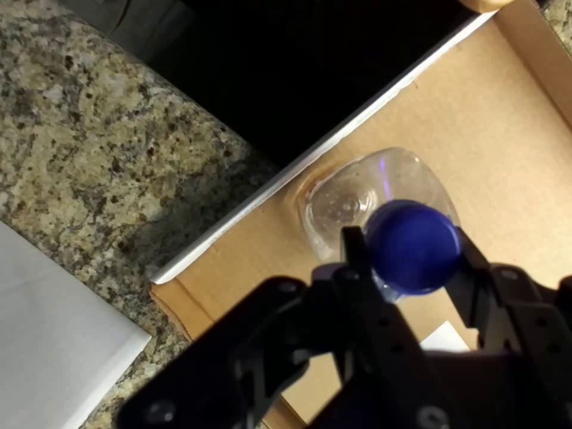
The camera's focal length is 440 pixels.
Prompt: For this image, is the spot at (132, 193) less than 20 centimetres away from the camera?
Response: no

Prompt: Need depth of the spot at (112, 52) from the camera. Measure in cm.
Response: 32.4 centimetres

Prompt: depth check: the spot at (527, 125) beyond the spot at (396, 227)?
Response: yes

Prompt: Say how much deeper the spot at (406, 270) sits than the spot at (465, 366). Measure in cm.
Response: 4.9 centimetres

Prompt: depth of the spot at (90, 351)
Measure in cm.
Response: 26.8 centimetres

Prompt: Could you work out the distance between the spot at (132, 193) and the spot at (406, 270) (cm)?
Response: 24.6 centimetres

